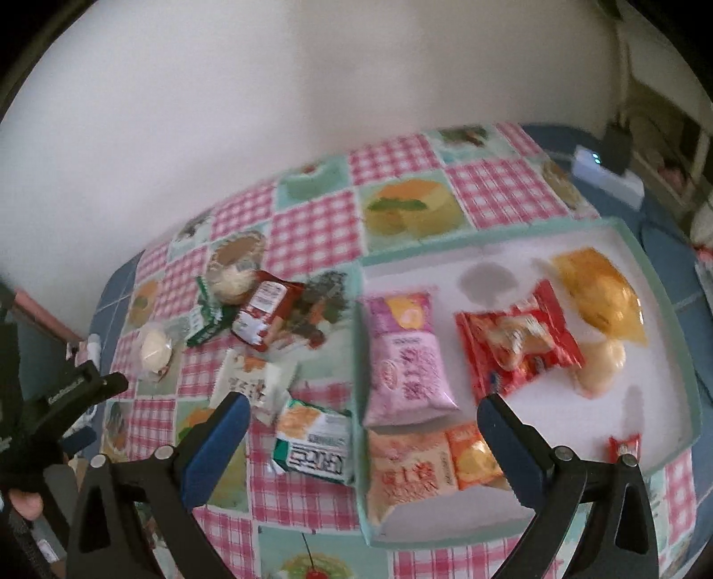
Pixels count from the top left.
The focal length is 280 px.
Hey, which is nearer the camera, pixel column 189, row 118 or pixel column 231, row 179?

pixel column 189, row 118

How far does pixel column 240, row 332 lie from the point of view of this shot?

251 millimetres

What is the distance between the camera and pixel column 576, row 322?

179 millimetres

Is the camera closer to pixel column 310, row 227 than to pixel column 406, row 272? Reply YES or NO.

NO

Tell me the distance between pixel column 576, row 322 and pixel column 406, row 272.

164 millimetres

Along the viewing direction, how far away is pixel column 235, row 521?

179 millimetres

